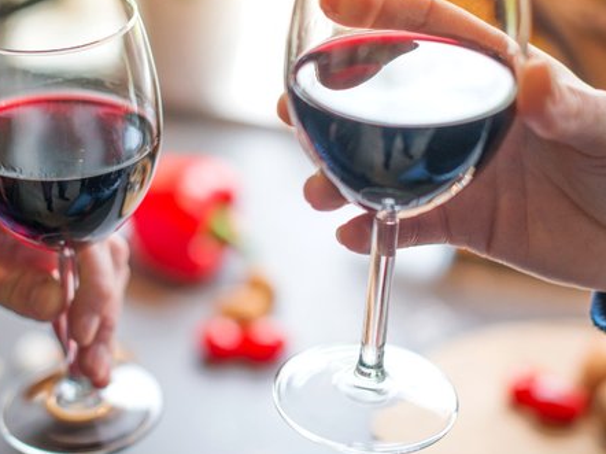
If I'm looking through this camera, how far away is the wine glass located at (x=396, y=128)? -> Somewhere near 650 millimetres.
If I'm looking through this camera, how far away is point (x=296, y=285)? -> Somewhere near 1023 millimetres.
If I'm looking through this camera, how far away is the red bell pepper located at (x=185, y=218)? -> Somewhere near 1018 millimetres.
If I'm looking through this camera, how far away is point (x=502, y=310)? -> Somewhere near 1012 millimetres.
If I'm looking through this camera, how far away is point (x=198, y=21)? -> Somewhere near 1162 millimetres.
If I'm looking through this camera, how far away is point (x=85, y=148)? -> Somewhere near 707 millimetres.
